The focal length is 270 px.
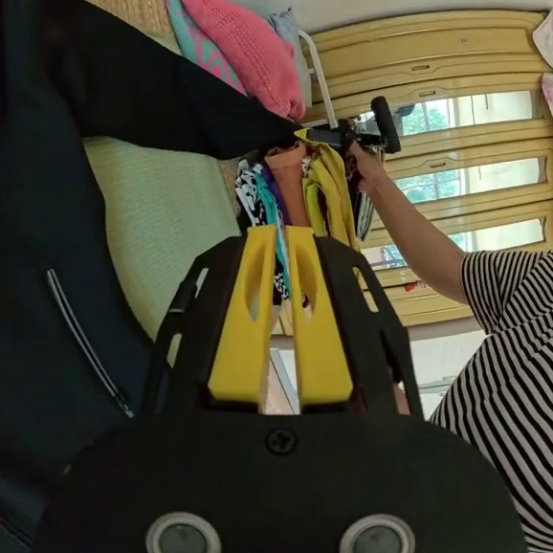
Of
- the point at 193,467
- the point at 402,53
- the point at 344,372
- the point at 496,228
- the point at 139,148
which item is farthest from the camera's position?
the point at 496,228

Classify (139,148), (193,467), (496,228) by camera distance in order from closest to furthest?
(193,467), (139,148), (496,228)

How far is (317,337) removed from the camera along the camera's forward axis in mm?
79

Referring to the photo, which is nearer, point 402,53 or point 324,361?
point 324,361

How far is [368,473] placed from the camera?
0.151 ft

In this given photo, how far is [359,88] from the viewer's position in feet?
3.384

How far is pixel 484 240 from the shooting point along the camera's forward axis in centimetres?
133.4

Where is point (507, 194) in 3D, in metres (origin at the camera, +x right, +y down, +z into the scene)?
(1.291, -0.410, 1.118)

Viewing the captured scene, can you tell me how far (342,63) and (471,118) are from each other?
70.5cm

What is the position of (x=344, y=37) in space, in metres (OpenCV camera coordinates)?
(0.327, -1.115, 0.927)

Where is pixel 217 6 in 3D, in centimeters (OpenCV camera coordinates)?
(-12.1, -51.9, 34.6)

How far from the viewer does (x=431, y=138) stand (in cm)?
109.5

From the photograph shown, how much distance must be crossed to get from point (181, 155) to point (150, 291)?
23.2 cm

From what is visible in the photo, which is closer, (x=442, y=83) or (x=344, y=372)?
(x=344, y=372)

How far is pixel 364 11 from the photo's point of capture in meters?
0.786

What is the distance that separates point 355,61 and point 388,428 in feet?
4.669

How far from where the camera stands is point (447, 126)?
104.0 centimetres

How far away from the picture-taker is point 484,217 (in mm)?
1236

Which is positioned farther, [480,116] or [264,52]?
[480,116]

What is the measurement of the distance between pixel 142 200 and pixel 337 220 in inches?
15.43

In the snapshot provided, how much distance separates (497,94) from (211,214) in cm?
149.5

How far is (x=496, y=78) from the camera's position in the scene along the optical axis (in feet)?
2.639

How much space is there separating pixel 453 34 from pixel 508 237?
1195mm
